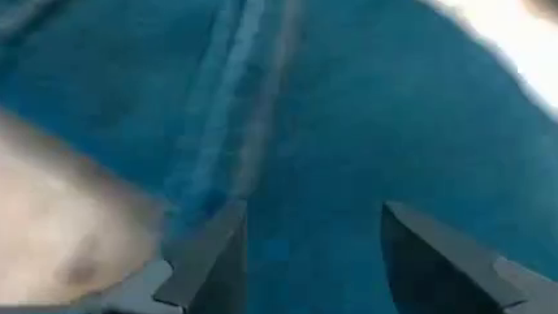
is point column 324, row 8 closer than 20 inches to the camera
yes

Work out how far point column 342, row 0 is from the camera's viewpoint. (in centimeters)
approximately 24.4 centimeters

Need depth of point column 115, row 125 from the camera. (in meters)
approximately 0.156 meters

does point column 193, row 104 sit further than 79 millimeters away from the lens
yes

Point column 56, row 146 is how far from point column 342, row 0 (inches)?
approximately 6.9 inches

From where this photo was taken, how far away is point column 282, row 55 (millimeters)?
approximately 208 millimeters

